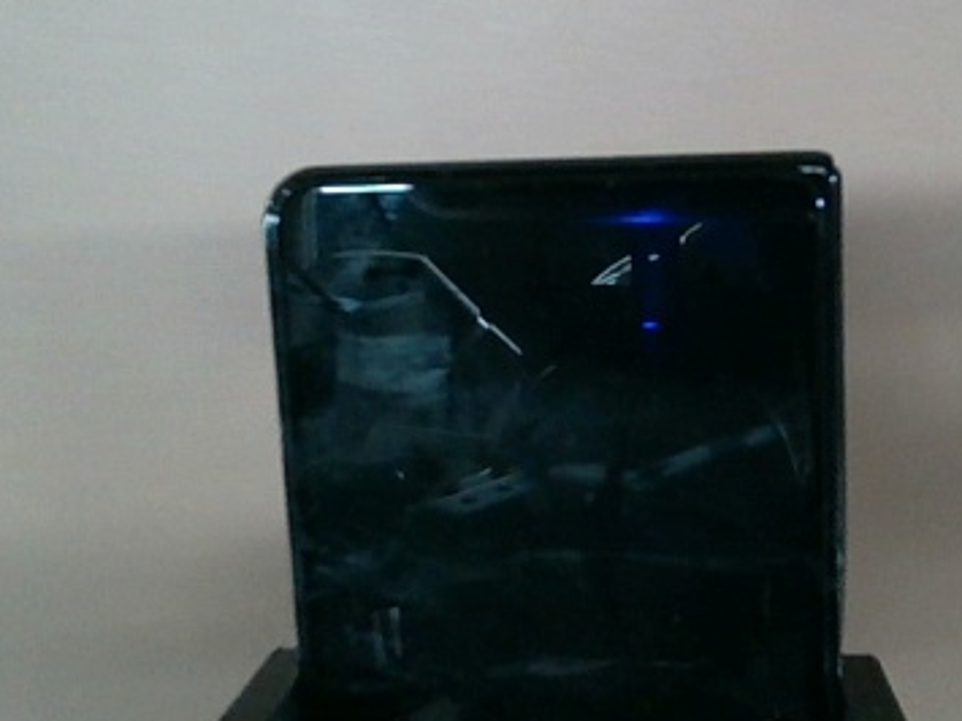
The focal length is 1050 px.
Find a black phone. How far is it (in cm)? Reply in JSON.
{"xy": [562, 372], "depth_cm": 12.8}
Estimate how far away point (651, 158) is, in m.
0.127
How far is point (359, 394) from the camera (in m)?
0.130
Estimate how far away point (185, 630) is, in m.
0.249
